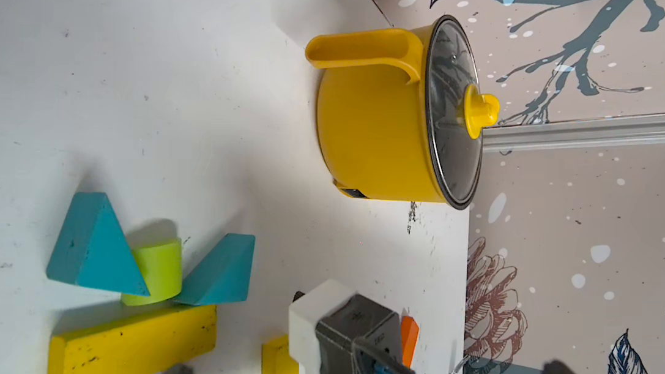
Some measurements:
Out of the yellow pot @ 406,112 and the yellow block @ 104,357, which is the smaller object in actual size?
the yellow block
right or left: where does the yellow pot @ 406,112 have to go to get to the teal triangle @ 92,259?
left
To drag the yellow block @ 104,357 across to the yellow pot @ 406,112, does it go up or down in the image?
up
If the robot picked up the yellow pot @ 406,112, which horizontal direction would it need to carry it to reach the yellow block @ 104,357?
left
